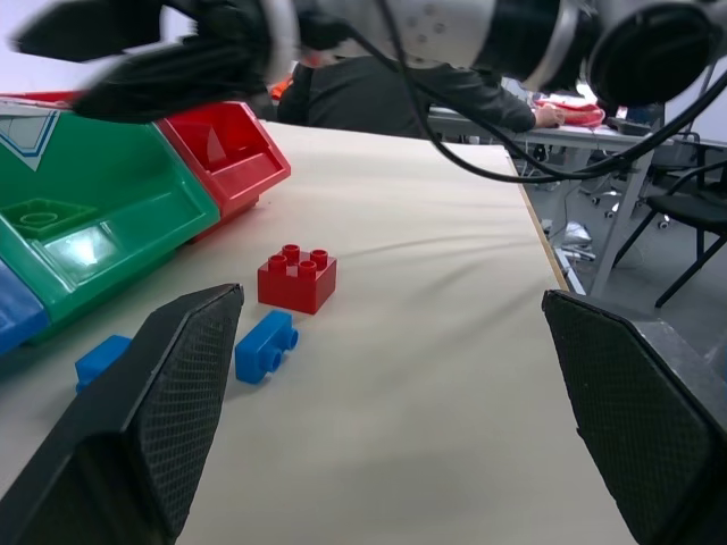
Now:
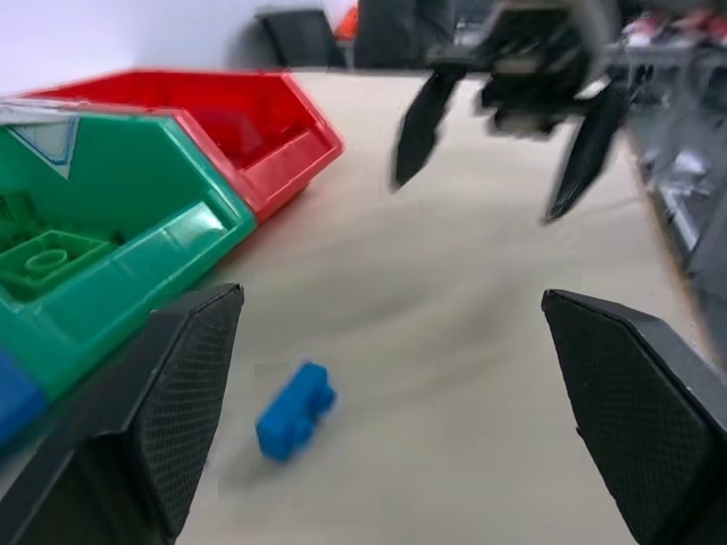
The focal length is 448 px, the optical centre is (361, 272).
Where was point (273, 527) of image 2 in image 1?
[252, 425]
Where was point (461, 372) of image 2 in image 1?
[399, 328]
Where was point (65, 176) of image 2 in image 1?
[33, 167]
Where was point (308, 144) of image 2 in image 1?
[262, 163]
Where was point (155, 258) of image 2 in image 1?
[137, 226]
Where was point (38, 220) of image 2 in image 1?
out of view
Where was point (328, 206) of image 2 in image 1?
[277, 217]
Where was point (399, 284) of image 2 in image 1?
[344, 271]
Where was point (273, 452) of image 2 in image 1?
[248, 376]
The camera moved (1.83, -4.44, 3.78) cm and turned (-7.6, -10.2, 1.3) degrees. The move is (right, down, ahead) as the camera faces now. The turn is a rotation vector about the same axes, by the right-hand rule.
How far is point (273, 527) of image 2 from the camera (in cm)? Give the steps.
Same point in image 1: (252, 425)
Lens distortion: small
With the camera's turn undone = (252, 425) rotated by (7.6, 10.2, -1.3) degrees = (339, 359)
Parallax in y = 359 - 527 = -168 px
Pixels from centre = 359 - 272 = 87 px
Depth = (focal length × move down - pixels from centre × move ahead) / parallax = (448 × (-4.44) - 87 × 3.78) / (-168) = (-1989.12 - 328.86) / (-168) = -2317.98 / (-168) = 13.8 cm
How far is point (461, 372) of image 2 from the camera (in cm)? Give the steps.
Same point in image 1: (399, 328)
Lens distortion: small
With the camera's turn undone = (399, 328) rotated by (7.6, 10.2, -1.3) degrees = (482, 267)
Parallax in y = 267 - 372 = -105 px
Pixels from centre = 267 - 272 = -5 px
Depth = (focal length × move down - pixels from centre × move ahead) / parallax = (448 × (-4.44) - (-5) × 3.78) / (-105) = (-1989.12 - (-18.9)) / (-105) = -1970.22 / (-105) = 18.8 cm
